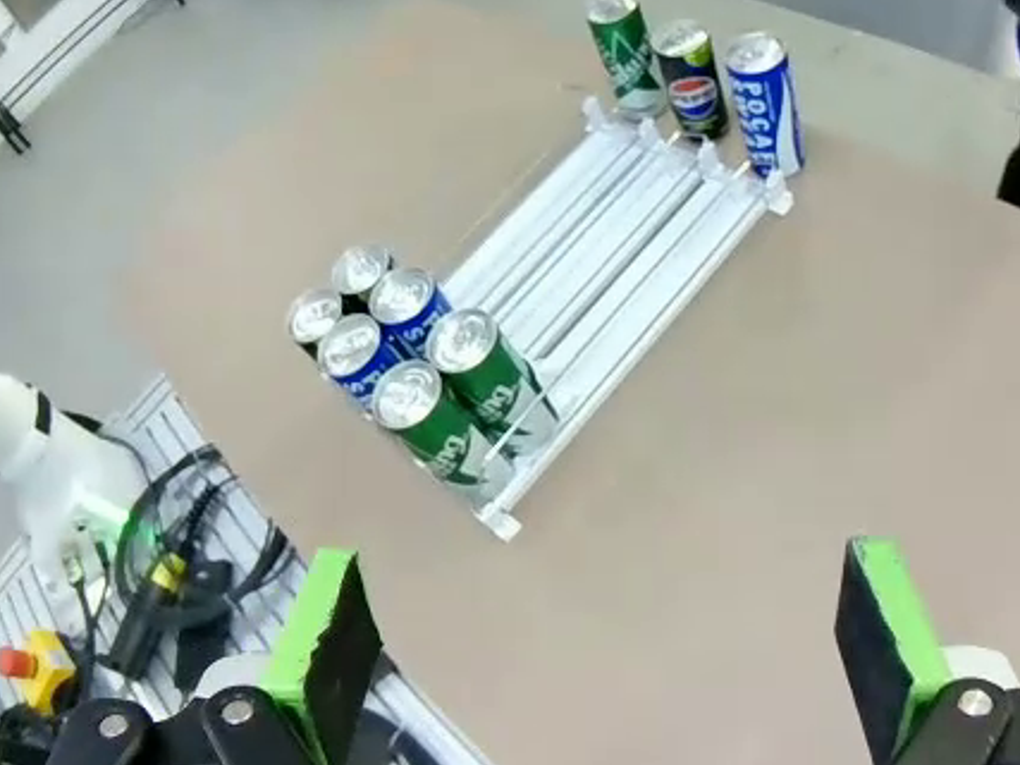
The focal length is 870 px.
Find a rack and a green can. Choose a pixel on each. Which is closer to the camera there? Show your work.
Rack: at (588, 268), depth ≈ 76.6 cm
Green can: at (471, 352), depth ≈ 57.0 cm
Compare the depths: 57.0 < 76.6
Answer: green can
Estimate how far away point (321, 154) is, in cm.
99.7
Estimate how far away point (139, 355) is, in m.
2.207
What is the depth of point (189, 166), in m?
2.666
